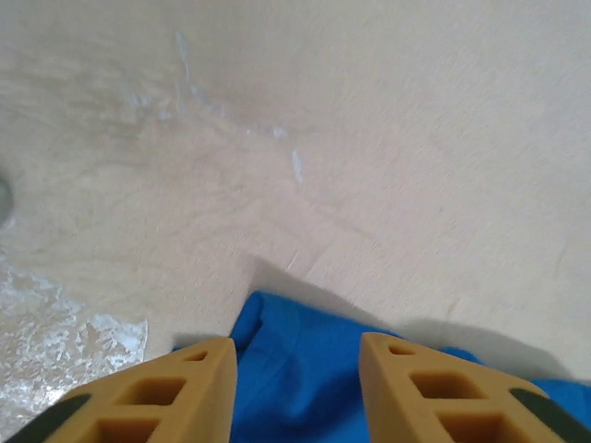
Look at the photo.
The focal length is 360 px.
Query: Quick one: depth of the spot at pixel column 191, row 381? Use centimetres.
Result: 6.8
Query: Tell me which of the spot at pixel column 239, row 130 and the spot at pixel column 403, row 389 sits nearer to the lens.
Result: spot at pixel column 403, row 389
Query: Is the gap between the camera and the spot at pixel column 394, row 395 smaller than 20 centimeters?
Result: yep
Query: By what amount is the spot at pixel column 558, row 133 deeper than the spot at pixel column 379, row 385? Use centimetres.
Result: 11.8
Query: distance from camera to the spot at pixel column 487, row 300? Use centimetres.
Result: 19.3
